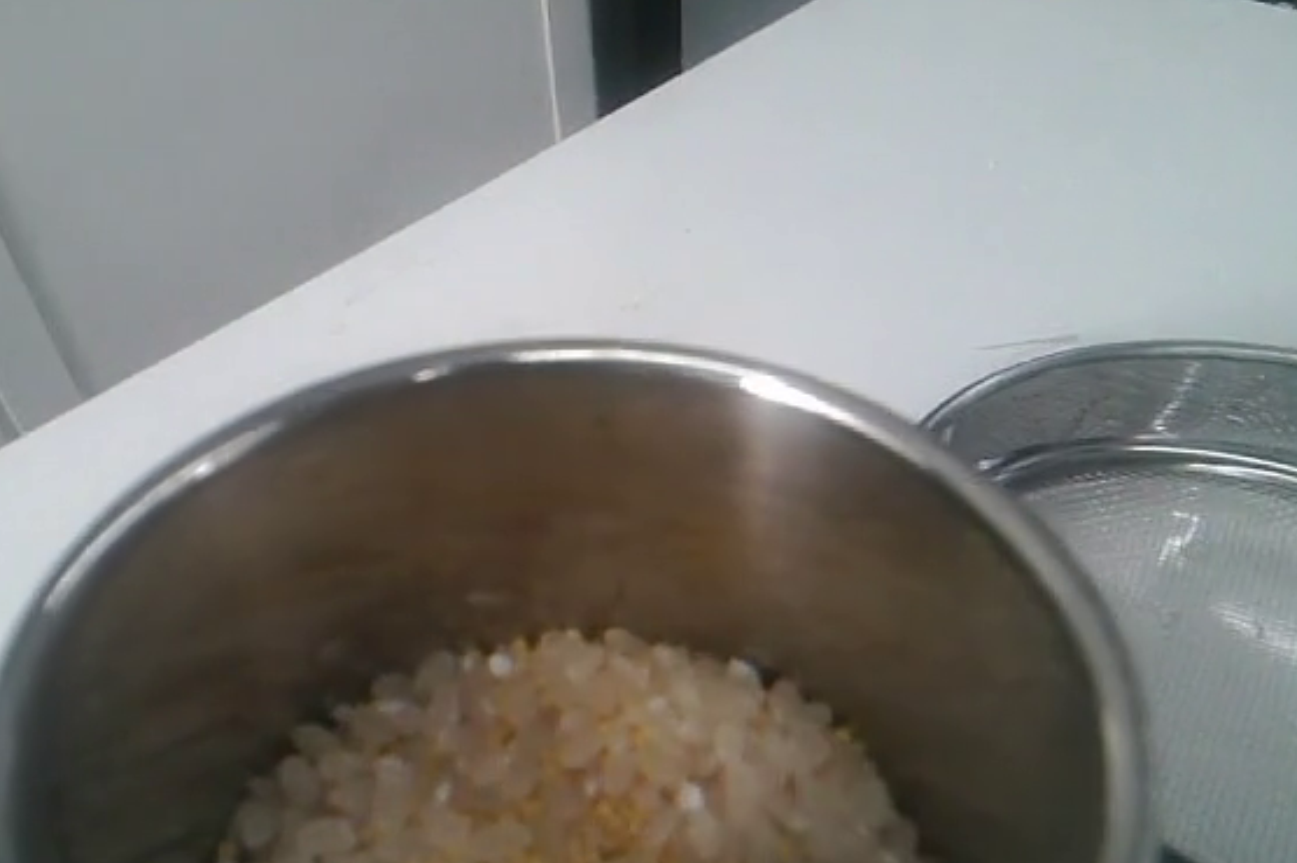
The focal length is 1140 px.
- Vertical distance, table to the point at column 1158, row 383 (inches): 1.6
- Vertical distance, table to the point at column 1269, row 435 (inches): 1.0
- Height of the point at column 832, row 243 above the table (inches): 0.0
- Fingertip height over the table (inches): 6.6
